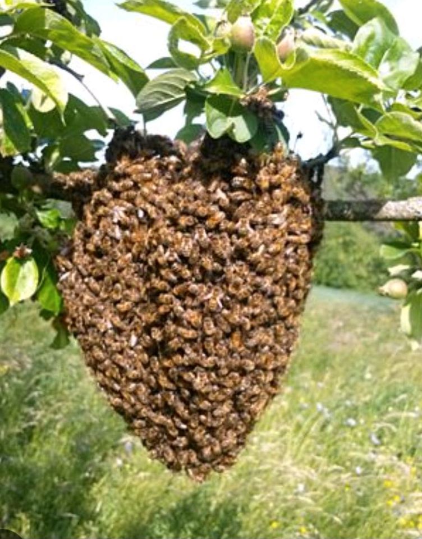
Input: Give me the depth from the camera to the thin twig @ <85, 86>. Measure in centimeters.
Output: 127.2 centimeters
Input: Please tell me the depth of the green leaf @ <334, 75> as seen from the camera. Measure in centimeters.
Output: 109.7 centimeters
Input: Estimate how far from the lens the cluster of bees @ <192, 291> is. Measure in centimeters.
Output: 116.9 centimeters
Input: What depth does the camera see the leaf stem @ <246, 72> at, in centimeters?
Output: 115.5 centimeters
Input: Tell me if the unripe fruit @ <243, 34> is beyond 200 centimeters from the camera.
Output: No
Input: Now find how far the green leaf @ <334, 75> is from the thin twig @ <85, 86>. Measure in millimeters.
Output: 266 millimeters
